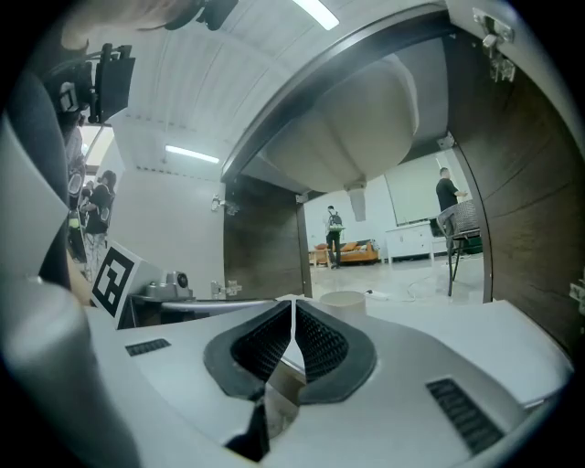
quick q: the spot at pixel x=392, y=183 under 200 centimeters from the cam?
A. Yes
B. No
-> B.
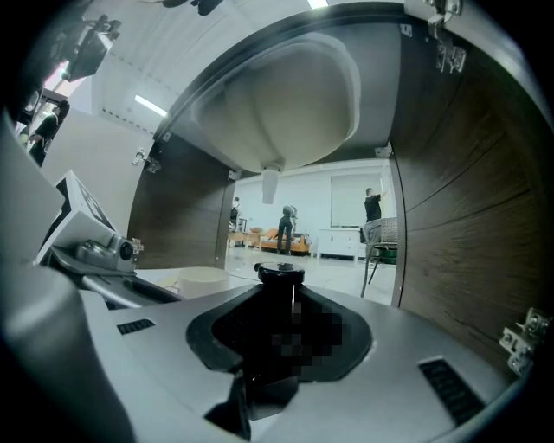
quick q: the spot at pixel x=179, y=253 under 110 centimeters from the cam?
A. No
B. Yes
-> B.
